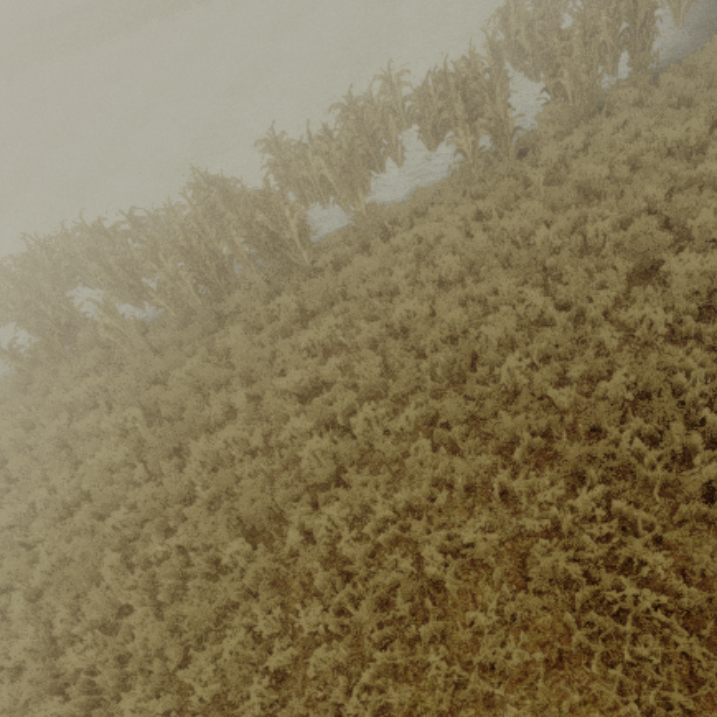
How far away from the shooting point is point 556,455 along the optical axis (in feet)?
24.8

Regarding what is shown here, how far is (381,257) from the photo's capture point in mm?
11331

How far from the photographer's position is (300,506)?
27.4 ft

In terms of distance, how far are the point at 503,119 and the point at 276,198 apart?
5.17 meters

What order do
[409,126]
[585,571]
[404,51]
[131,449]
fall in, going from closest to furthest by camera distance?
1. [585,571]
2. [131,449]
3. [409,126]
4. [404,51]

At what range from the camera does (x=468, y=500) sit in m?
7.60

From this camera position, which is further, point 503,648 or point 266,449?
point 266,449

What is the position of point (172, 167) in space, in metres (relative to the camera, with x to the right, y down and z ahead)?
(-6.84, -6.92, 20.83)

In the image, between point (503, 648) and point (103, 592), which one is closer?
point (503, 648)

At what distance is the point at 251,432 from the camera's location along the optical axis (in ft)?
32.4

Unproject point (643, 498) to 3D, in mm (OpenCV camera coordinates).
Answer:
(3833, 1893, 6745)

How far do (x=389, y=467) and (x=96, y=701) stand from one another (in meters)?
5.66

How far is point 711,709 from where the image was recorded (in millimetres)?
5081

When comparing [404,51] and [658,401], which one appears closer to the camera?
[658,401]

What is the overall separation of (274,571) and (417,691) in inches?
106

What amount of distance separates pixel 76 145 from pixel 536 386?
25919 mm

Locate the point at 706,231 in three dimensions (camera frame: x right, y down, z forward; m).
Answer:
(5.86, -2.09, 8.92)

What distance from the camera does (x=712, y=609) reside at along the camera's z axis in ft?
18.5

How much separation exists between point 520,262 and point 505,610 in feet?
20.1

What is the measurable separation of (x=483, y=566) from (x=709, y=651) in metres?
2.70

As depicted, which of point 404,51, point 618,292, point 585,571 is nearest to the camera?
point 585,571

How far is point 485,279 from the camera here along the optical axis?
10145 millimetres

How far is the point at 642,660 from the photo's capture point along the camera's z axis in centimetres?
558
